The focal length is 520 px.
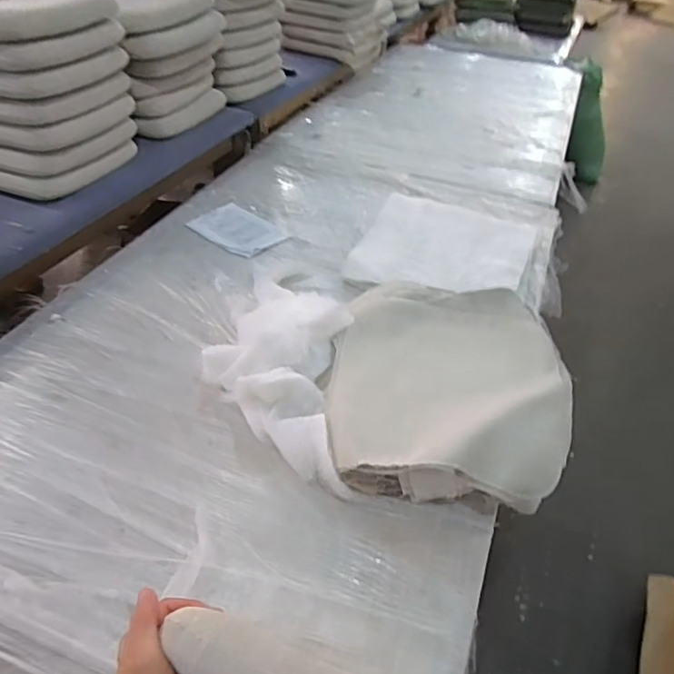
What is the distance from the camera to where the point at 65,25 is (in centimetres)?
145.3

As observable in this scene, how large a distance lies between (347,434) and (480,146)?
1798mm

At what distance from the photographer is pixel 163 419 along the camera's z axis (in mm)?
1103

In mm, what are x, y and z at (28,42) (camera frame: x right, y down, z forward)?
(-837, -792, 1413)

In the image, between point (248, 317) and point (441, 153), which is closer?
point (248, 317)

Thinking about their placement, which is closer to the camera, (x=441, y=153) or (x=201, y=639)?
(x=201, y=639)

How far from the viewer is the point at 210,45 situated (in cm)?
190.2

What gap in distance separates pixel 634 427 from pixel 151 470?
6.481 ft

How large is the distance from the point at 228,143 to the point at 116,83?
51.4cm

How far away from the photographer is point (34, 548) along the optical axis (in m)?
0.84

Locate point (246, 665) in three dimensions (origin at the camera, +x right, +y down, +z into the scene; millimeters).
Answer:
(-75, 272, 405)

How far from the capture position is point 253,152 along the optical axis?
220.0 centimetres

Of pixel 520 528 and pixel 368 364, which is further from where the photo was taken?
pixel 520 528

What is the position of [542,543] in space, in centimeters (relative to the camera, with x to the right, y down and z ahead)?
(61.5, 62.7, 158.8)

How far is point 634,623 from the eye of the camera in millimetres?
1482

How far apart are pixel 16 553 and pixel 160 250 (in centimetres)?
101.0

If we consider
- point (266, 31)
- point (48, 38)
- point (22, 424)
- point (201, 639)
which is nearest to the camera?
point (201, 639)

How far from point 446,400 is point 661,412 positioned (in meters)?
1.61

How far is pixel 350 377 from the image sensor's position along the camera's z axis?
1.07 meters

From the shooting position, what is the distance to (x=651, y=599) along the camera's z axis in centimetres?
141.4

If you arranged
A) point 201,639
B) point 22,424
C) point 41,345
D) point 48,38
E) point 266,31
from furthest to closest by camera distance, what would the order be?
point 266,31 > point 48,38 > point 41,345 > point 22,424 > point 201,639

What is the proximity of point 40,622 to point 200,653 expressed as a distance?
20.06 inches

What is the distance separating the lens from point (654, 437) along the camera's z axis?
2178mm
